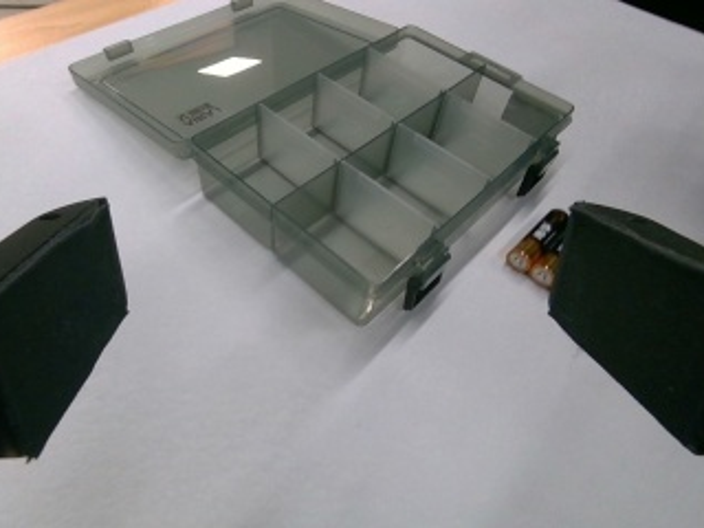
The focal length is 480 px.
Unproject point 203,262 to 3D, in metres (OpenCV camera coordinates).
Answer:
(-0.080, -0.001, 0.250)

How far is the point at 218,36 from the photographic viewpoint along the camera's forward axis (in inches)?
14.72

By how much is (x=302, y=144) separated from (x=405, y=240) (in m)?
0.078

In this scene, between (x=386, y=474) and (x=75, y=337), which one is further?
(x=386, y=474)

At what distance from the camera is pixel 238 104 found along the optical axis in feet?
1.069

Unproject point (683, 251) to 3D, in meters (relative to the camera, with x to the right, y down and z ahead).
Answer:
(0.048, -0.002, 0.074)

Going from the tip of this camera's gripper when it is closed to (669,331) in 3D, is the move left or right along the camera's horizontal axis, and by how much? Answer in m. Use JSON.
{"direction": "right", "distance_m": 0.052}

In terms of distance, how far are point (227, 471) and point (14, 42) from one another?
1.309 ft

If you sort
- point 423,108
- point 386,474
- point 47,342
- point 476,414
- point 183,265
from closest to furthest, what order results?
point 47,342 < point 386,474 < point 476,414 < point 183,265 < point 423,108

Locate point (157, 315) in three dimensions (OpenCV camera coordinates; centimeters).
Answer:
(-9.6, 2.5, 22.7)

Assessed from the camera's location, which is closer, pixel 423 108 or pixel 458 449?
pixel 458 449

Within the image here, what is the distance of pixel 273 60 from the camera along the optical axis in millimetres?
363

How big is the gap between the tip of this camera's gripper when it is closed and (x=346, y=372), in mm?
130

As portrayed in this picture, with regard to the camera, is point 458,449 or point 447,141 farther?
point 447,141

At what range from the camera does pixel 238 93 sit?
334 mm

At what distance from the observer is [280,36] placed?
384mm

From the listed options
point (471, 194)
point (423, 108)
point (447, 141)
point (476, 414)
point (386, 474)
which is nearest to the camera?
point (386, 474)

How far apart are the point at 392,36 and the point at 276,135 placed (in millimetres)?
132

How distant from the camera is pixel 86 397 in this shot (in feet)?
0.653

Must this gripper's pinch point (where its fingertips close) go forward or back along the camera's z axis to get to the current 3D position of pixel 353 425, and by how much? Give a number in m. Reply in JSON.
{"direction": "forward", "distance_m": 0.103}

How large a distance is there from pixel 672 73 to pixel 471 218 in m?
0.314

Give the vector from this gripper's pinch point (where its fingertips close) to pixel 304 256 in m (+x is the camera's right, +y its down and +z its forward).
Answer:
(-0.018, 0.001, 0.123)

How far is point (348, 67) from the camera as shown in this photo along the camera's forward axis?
0.319 metres

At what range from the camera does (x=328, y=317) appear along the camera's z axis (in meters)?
0.242

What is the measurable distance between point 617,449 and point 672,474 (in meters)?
0.023

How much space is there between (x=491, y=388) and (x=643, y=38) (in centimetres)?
41.8

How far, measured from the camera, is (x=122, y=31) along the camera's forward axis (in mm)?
367
